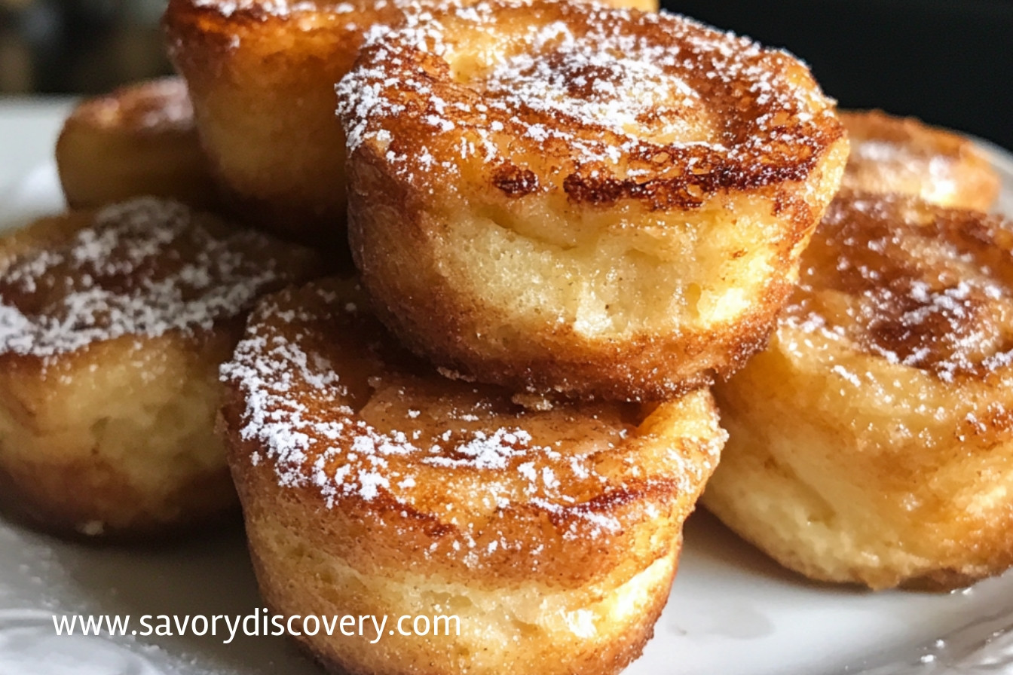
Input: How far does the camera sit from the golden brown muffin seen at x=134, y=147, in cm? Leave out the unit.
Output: 41.2
